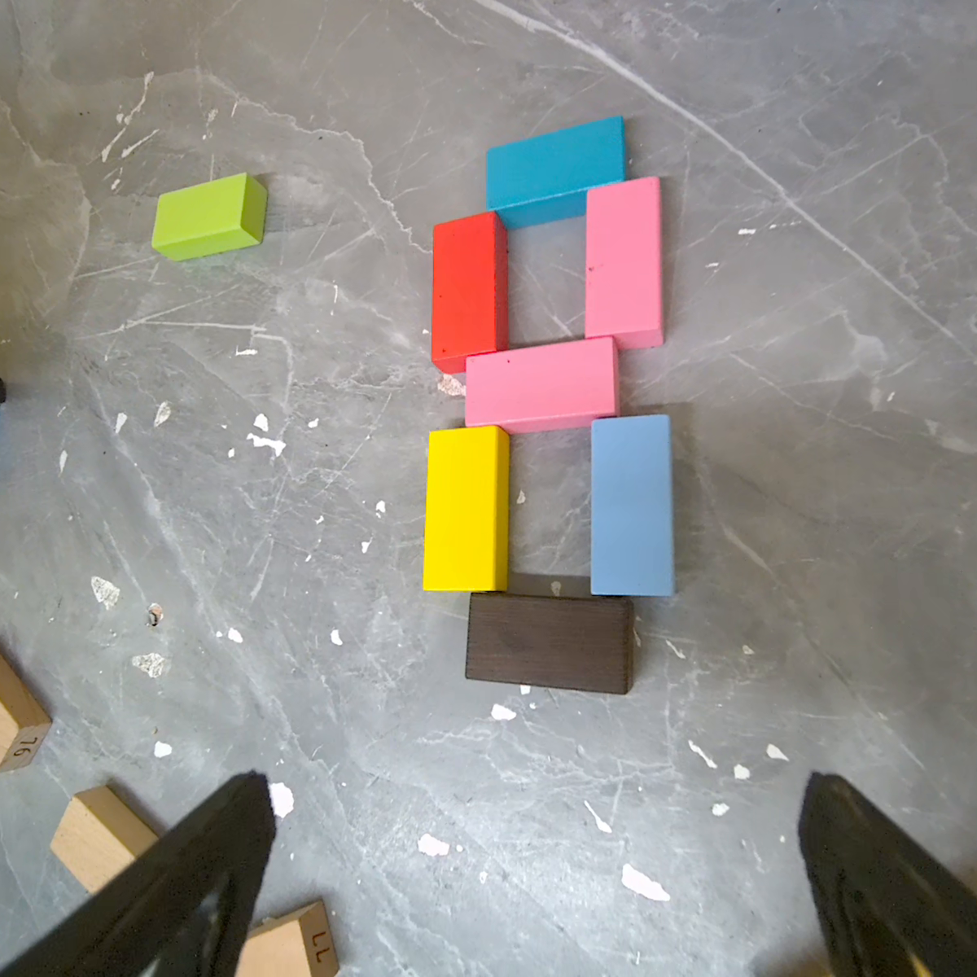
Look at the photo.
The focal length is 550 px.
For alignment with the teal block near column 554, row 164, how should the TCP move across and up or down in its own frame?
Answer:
right 1.0 centimeters, up 9.9 centimeters
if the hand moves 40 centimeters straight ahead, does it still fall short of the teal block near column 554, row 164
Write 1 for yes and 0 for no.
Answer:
0
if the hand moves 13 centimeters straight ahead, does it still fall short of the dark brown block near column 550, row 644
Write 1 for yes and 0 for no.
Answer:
0
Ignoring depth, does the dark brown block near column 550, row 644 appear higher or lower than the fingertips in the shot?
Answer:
higher
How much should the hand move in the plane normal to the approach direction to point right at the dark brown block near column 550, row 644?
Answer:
right 0.8 centimeters, down 4.4 centimeters
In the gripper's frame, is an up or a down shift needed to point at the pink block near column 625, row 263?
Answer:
up
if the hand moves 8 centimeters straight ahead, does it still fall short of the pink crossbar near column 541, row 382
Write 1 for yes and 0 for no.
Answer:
1
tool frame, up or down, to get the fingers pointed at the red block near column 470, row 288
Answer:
up
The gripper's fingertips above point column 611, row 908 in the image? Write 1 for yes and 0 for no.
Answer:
1
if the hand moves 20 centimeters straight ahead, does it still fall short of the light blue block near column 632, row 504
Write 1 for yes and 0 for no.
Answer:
0
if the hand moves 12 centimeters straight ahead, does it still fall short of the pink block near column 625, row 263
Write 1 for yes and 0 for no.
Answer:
1
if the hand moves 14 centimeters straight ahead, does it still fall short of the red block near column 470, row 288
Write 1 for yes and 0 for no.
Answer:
1
